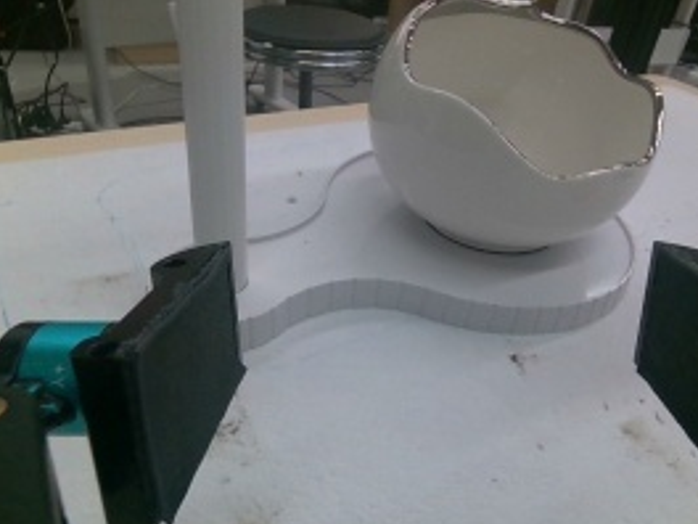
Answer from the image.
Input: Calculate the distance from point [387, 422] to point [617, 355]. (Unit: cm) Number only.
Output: 11.2
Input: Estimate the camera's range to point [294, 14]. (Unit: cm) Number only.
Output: 121.4
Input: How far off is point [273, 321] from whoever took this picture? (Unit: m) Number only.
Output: 0.232
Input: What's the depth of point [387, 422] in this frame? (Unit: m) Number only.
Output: 0.203
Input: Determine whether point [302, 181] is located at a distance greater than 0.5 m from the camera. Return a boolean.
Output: False
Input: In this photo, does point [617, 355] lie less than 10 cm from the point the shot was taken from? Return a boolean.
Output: False
